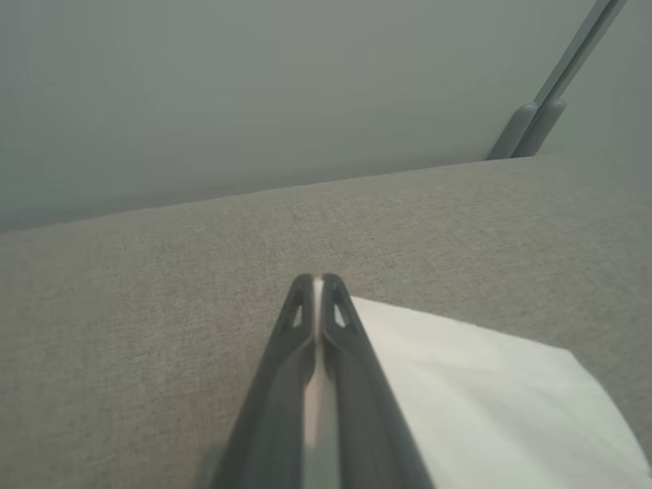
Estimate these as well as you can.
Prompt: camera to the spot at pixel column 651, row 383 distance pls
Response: about 126 mm

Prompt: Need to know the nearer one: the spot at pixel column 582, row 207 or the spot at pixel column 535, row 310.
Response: the spot at pixel column 535, row 310

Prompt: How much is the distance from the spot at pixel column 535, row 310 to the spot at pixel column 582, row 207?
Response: about 93 mm

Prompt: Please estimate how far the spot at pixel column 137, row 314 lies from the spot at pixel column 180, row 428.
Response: about 46 mm

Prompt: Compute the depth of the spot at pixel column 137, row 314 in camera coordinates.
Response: about 122 mm

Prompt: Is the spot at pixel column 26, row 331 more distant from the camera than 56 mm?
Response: yes

